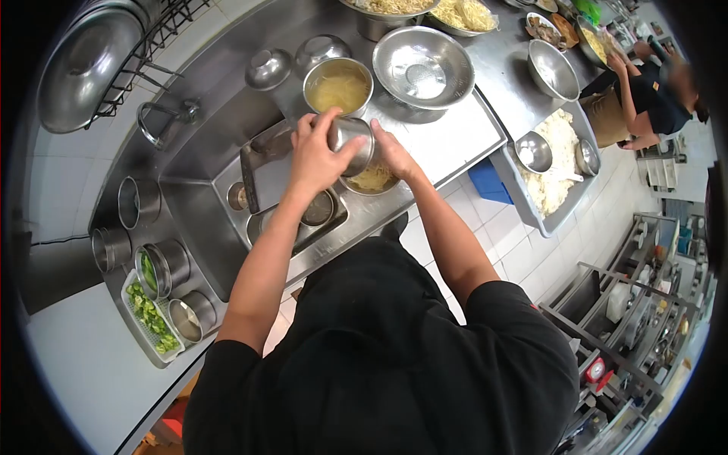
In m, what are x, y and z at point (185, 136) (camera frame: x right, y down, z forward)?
(-0.598, -0.274, 0.556)

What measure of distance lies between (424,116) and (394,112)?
0.270 ft

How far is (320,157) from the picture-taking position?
0.339 metres

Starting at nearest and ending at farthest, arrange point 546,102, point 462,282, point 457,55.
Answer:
point 462,282 < point 457,55 < point 546,102

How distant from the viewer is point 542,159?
0.650 meters

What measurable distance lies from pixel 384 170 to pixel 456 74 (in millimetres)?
351

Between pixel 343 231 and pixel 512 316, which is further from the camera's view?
pixel 343 231

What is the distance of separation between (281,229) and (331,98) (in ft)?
1.172

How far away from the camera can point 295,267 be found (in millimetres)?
616

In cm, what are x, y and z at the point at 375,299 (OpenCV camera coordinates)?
(1.0, 10.8, 30.5)

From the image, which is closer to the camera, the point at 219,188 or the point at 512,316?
the point at 512,316

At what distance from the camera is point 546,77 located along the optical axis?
0.528 m

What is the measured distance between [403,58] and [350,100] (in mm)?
210

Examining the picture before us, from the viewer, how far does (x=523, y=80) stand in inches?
21.61

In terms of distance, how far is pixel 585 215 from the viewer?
1444mm

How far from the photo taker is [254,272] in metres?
0.315

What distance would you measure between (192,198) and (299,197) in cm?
89.8

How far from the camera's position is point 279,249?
1.118ft

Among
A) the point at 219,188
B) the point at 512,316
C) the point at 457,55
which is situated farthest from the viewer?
the point at 219,188

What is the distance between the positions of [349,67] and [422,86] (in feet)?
0.681

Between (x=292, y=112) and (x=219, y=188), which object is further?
(x=219, y=188)

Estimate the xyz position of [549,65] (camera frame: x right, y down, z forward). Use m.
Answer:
(0.637, -0.540, 0.484)

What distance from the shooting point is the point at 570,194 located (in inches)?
29.15
